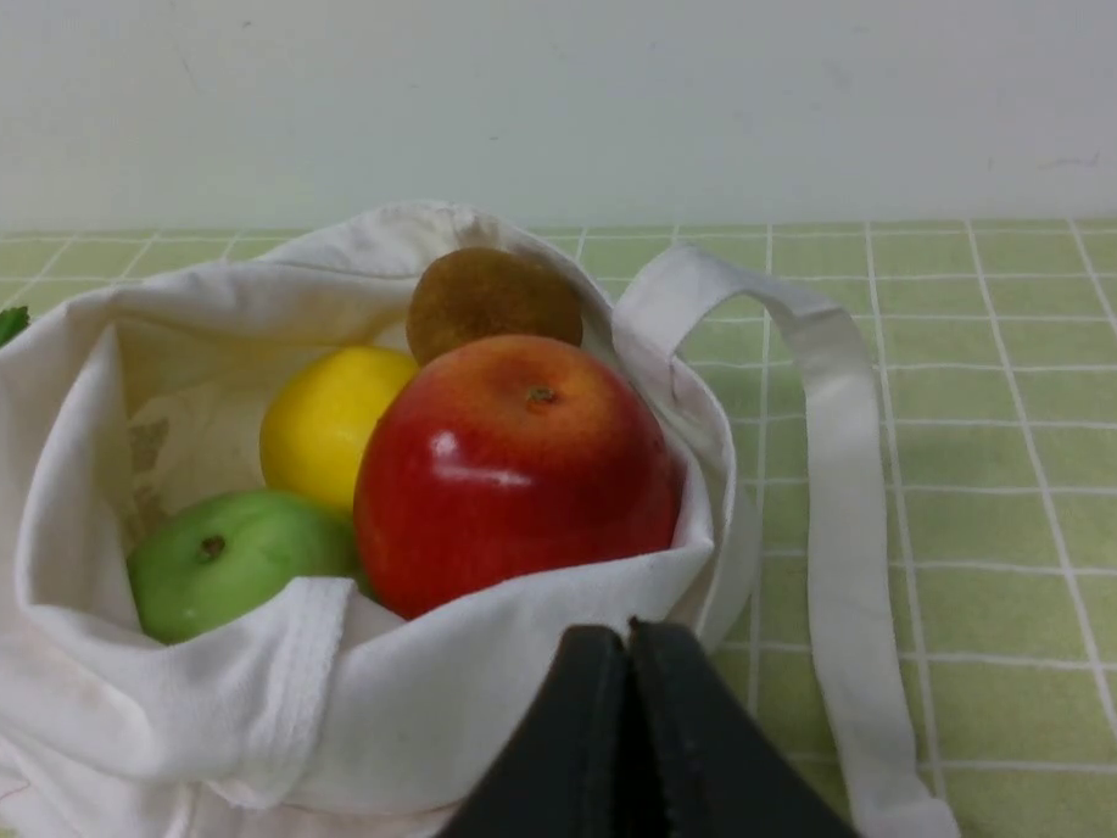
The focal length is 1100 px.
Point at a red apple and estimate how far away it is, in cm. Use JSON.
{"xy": [515, 468], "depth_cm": 23.9}
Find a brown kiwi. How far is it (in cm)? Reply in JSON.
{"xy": [493, 299], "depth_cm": 30.4}
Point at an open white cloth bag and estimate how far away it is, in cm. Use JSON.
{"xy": [155, 680], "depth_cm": 20.3}
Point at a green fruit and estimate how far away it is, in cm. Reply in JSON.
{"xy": [227, 558], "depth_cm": 26.9}
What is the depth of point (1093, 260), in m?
0.527
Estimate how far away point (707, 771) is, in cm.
8.5
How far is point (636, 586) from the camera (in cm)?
22.9
